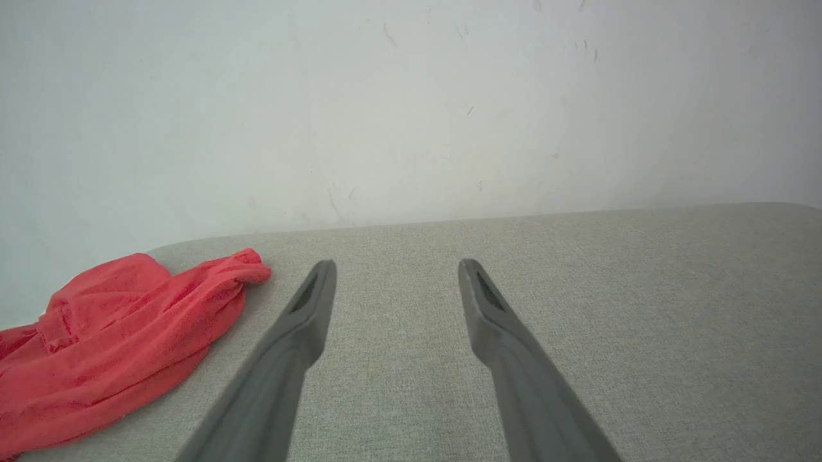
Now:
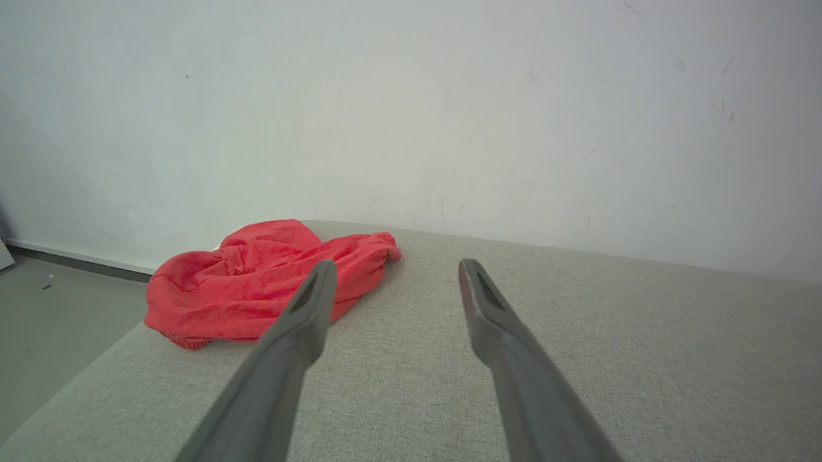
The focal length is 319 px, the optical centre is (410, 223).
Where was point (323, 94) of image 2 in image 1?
[152, 89]
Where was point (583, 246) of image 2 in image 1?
[483, 209]
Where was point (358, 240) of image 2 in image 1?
[208, 269]
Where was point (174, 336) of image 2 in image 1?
out of view
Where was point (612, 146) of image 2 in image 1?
[490, 104]
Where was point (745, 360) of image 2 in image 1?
[627, 315]
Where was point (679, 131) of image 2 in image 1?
[551, 79]
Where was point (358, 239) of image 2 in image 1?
[207, 269]
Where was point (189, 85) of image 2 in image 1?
out of view
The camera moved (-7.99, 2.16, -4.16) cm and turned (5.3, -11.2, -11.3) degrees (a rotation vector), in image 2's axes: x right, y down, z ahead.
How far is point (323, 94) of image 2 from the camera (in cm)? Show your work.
Same point in image 1: (152, 89)
Lens distortion: too large to triangulate
Depth ≈ 55.3 cm
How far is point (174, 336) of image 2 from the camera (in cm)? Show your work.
Same point in image 1: out of view, so can't triangulate
Depth ≈ 25.6 cm
